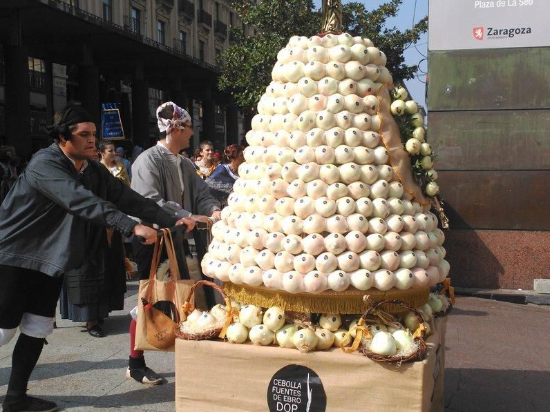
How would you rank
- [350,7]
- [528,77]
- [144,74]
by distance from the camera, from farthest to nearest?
[144,74] > [350,7] > [528,77]

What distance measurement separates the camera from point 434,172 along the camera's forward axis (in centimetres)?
361

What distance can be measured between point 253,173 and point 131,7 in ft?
111

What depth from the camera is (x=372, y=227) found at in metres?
3.08

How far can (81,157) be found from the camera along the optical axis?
149 inches

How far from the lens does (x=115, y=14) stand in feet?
108

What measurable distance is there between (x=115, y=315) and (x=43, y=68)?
27637 millimetres

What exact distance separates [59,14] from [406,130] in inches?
718

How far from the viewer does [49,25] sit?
21058mm

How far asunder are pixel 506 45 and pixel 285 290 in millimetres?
5887

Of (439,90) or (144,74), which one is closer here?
(439,90)

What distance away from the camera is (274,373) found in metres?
3.11

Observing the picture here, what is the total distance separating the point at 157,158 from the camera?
172 inches

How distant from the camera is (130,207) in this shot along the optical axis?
393 centimetres

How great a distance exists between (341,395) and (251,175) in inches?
48.8

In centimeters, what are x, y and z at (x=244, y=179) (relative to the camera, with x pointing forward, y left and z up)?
(344, 17, 15)

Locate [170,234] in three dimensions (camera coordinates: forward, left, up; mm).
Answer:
(3748, 629, -175)

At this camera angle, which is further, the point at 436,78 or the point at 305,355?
the point at 436,78

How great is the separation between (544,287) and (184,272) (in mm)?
5116

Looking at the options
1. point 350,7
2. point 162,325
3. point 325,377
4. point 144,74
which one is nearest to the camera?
point 325,377

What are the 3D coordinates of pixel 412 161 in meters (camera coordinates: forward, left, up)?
(3.46, -0.77, 0.25)

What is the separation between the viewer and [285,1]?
2256 cm

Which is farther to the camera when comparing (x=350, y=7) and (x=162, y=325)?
(x=350, y=7)
